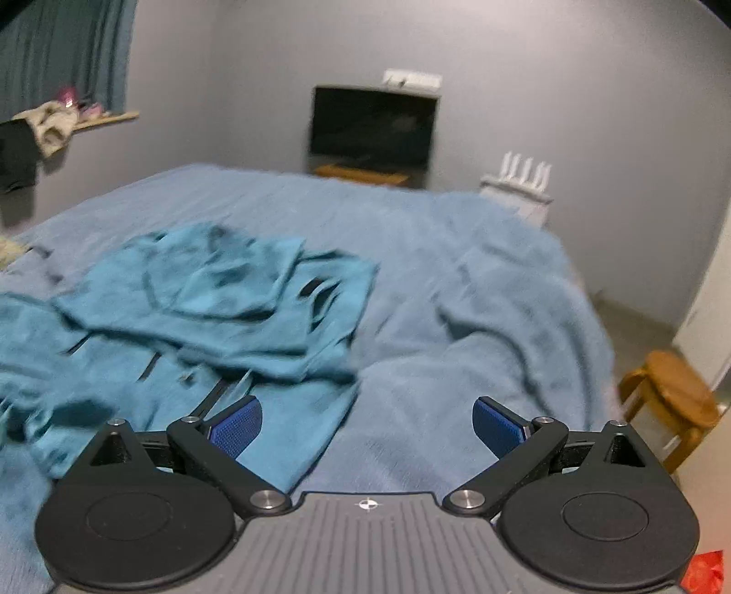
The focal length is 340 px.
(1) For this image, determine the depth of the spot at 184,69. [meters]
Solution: Around 1.821 meters.
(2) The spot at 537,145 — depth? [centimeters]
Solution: About 163.1 centimeters.
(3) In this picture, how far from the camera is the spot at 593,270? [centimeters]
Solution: It's roughly 183.0 centimeters from the lens.
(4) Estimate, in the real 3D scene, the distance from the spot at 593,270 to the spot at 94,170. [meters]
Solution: ~3.336 meters
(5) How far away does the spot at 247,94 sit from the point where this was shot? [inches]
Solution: Around 80.5 inches.
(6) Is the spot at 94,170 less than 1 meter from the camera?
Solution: No
